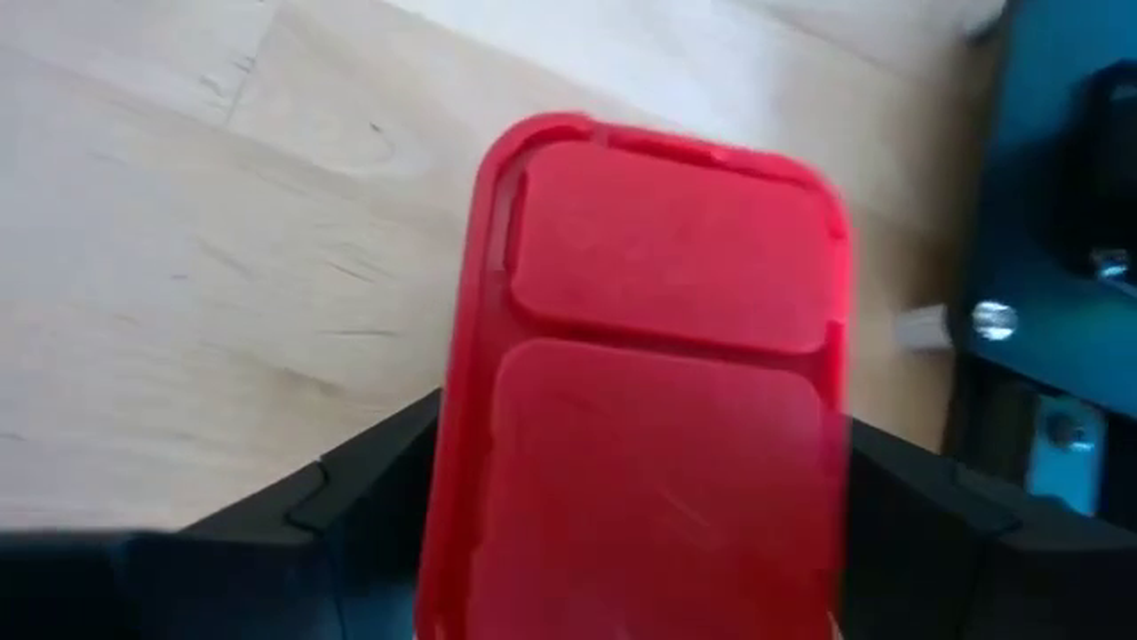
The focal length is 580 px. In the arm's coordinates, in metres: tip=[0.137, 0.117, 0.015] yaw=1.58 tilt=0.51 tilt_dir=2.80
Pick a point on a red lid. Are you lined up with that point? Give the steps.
Red lid: at (633, 521)
Where the gripper would land: (623, 415)
Error right in the image ≈ -0.011 m
Error up in the image ≈ -0.010 m
Image right, in the arm's axes = (cos(yaw), sin(yaw)) = (cos(1.58), sin(1.58)) = (-0.009, 1.000)
Image up, in the arm's axes = (-sin(yaw), cos(yaw)) = (-1.000, -0.009)
Move = error right × image right + error up × image up = -0.011 × (-0.009, 1.000) + (-0.010) × (-1.000, -0.009) = (0.010, -0.011) m
Goal = tip + move = (0.137, 0.117) + (0.010, -0.011) = (0.147, 0.106) m
Distance to move = √(0.010² + (-0.011)²) = 0.015 m
Lined up (within 0.02 m)? 0.015 < 0.02, so yes
